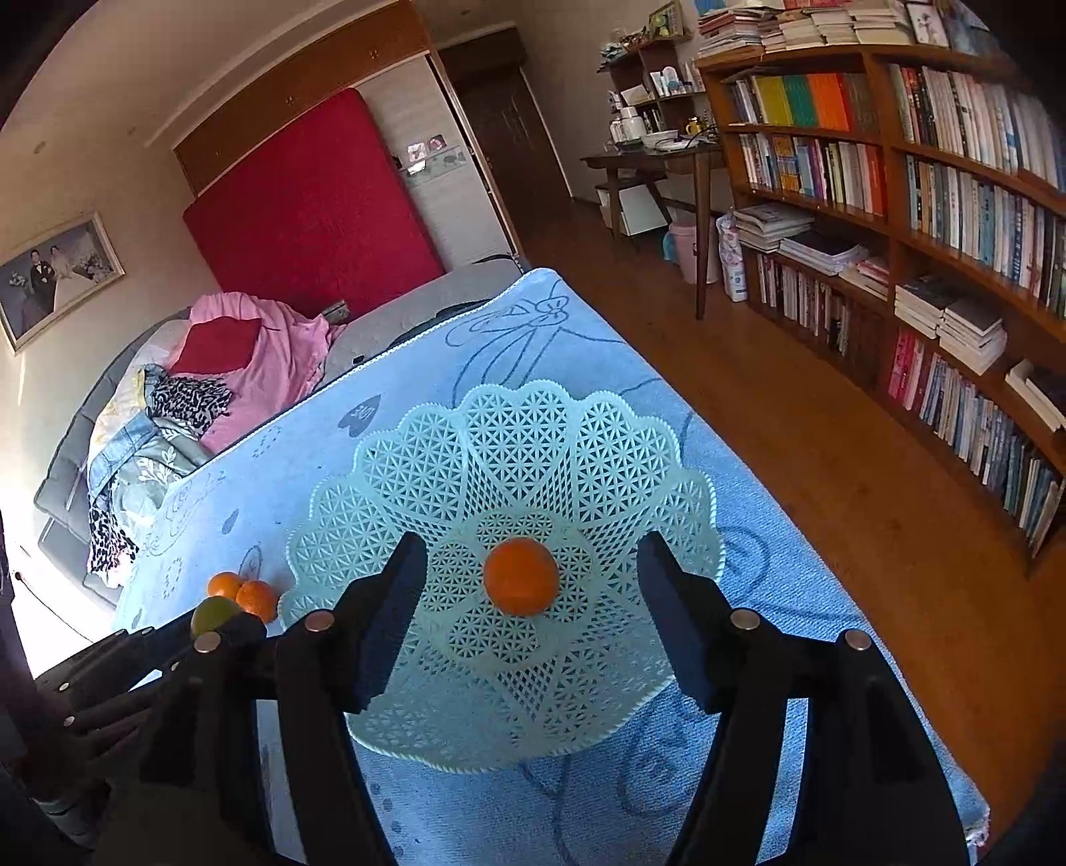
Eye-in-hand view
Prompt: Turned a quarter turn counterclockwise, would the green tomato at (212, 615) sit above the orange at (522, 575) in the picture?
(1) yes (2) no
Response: (2) no

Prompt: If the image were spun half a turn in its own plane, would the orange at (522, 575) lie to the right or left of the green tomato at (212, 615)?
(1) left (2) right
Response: (1) left

